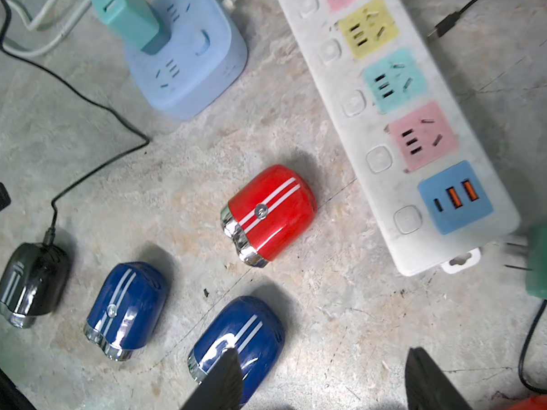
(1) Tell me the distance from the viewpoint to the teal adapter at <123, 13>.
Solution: 24.2 cm.
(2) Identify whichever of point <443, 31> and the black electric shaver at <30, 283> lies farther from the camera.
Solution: The black electric shaver at <30, 283>.
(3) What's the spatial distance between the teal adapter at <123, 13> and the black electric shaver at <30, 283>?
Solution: 24.6 cm.
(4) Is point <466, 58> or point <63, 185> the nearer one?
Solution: Point <466, 58>.
